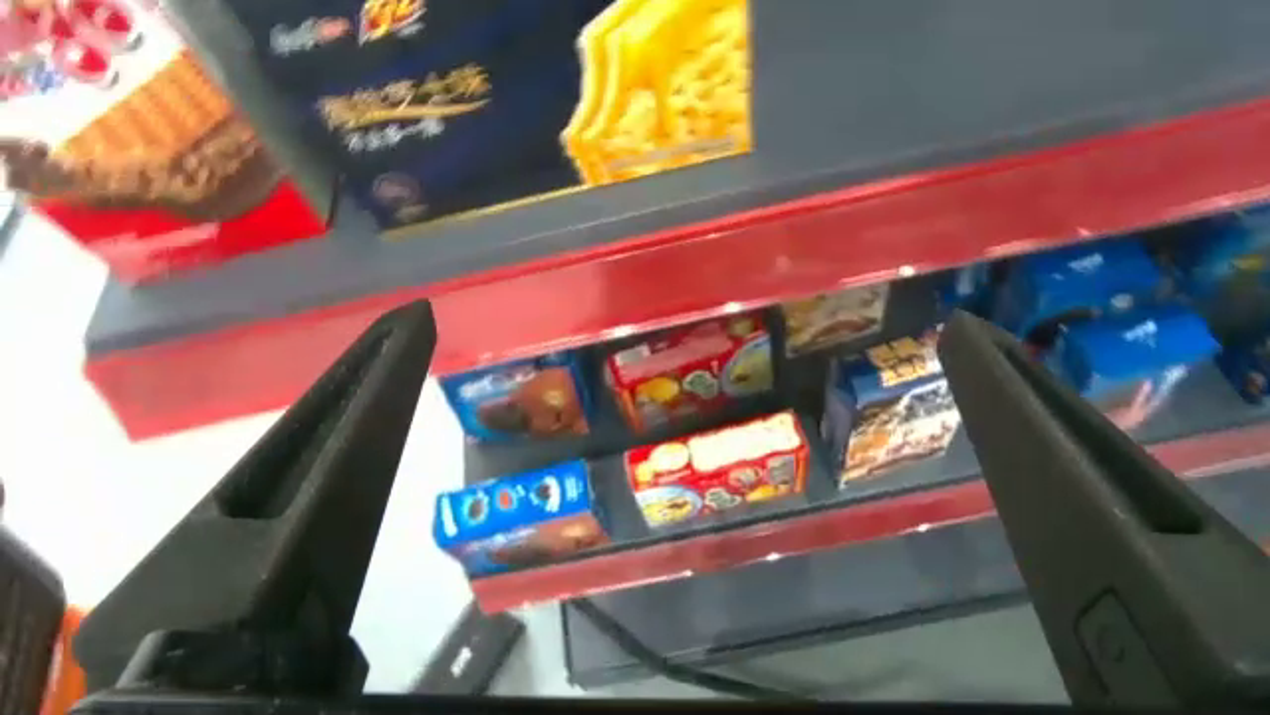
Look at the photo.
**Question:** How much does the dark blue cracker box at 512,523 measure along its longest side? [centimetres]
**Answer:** 13.7 centimetres.

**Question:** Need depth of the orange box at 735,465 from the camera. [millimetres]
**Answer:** 555 millimetres.

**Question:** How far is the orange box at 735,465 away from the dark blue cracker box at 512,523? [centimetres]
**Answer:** 19.4 centimetres.

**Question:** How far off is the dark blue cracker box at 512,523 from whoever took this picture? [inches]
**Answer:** 21.8 inches.

